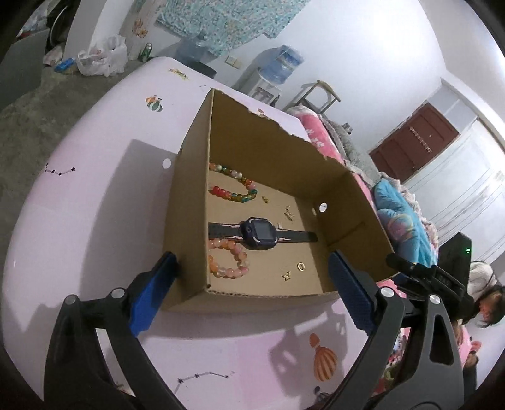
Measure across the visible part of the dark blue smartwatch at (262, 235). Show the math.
True size ~ 4.3 cm
Endpoints: (262, 249), (263, 218)
Size in the image = sqrt((263 - 262)**2 + (249 - 218)**2) = 31 px
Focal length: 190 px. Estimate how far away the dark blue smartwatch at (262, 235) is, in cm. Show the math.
Depth = focal length * true size / size in the image = 190 * 4.3 / 31 = 26.4 cm
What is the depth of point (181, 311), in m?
0.148
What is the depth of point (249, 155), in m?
0.290
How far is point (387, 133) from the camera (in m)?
2.463
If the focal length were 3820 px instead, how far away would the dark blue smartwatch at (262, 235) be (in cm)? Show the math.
Depth = focal length * true size / size in the image = 3820 * 4.3 / 31 = 529.9 cm
